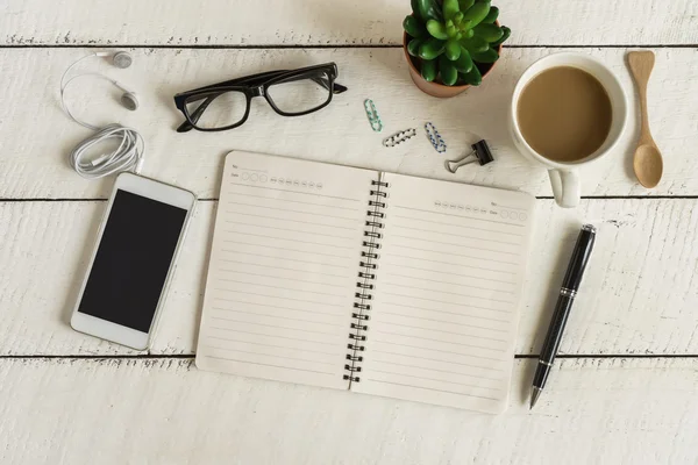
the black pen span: 0.151 m.
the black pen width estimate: 0.010 m.
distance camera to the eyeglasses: 0.675 m.
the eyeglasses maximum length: 0.135 m.
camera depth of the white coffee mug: 0.633 m.
